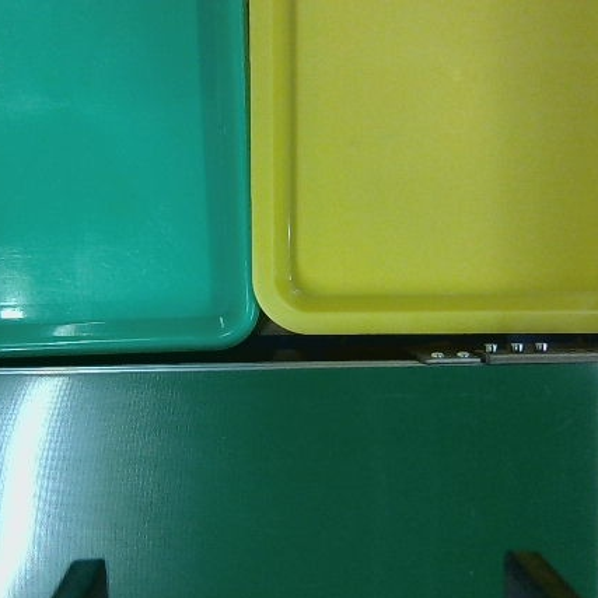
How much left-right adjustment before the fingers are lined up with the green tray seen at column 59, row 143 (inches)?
5.7in to the left

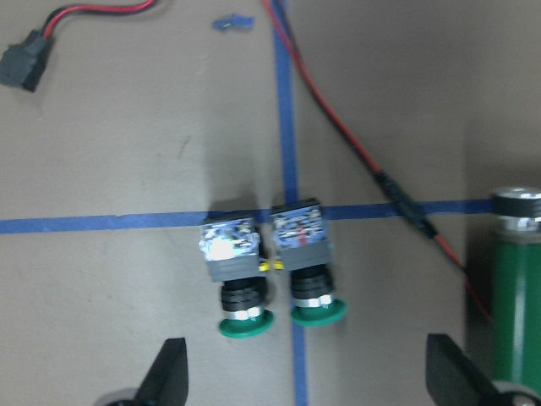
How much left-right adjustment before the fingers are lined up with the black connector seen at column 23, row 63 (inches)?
6.6in to the left

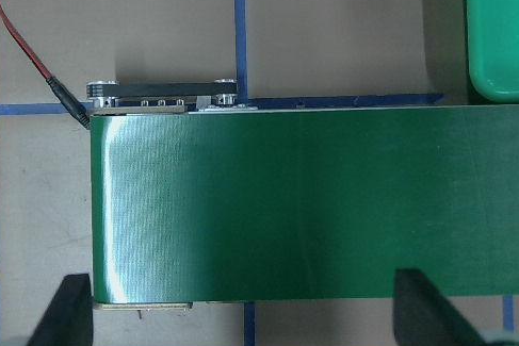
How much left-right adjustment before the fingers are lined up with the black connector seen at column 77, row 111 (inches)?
5.1in to the left

